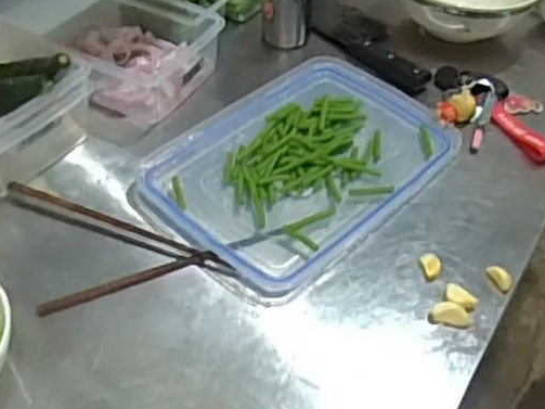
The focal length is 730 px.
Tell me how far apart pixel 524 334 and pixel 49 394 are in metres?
1.286

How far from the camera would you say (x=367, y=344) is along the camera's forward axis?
642 millimetres

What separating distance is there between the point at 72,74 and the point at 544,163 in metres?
0.517

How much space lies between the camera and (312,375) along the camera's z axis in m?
0.618

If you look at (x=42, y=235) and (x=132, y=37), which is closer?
(x=42, y=235)

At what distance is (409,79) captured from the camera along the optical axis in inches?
35.01

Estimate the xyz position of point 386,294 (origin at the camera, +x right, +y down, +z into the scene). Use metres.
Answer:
(0.105, 0.082, 0.675)

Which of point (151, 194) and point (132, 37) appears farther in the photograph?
point (132, 37)

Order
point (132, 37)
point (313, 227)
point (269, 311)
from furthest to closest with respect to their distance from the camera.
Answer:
point (132, 37)
point (313, 227)
point (269, 311)

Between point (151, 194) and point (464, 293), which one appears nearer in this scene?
point (464, 293)

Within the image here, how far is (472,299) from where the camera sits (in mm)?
658

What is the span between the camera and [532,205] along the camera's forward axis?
0.761m

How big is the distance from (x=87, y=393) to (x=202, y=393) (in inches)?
3.63

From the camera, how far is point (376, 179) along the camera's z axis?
77.2cm

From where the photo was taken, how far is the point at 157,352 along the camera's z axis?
24.60 inches

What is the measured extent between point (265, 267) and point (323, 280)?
0.180 ft

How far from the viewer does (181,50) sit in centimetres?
88.2

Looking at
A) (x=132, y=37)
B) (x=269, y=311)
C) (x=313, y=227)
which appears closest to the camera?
(x=269, y=311)

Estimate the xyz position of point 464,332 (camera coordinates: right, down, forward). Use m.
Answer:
(0.171, 0.113, 0.651)

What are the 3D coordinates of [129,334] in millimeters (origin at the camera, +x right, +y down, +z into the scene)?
(-121, 110, 632)

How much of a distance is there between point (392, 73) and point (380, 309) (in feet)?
1.159

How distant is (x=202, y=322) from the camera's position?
643 millimetres

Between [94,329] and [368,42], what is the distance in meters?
0.518
